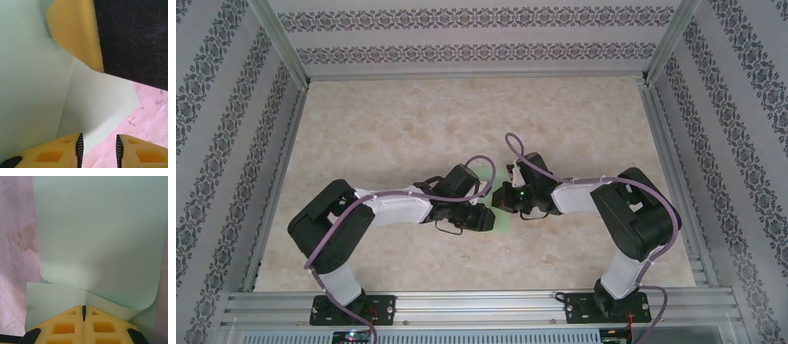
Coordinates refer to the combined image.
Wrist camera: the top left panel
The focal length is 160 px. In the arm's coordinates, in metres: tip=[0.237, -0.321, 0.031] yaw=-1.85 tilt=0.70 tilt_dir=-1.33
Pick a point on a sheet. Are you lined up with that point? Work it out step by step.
Sheet: at (19, 87)
Where the gripper would land if it went straight down: (86, 132)
Gap right in the image: about -0.040 m
Gap up in the image: about 0.034 m
Image right, in the arm's axes = (cos(yaw), sin(yaw)) = (cos(-1.85), sin(-1.85)) = (-0.276, -0.961)
Image up, in the arm's axes = (-sin(yaw), cos(yaw)) = (0.961, -0.276)
Move = gap right * image right + gap up * image up = -0.040 * (-0.276, -0.961) + 0.034 * (0.961, -0.276) = (0.044, 0.029) m
Goal = tip + move = (0.237, -0.321) + (0.044, 0.029) = (0.281, -0.292) m
Length of the move = sqrt(0.044^2 + 0.029^2) = 0.053 m
Lined up (within 0.02 m)? 0.053 >= 0.02, so no
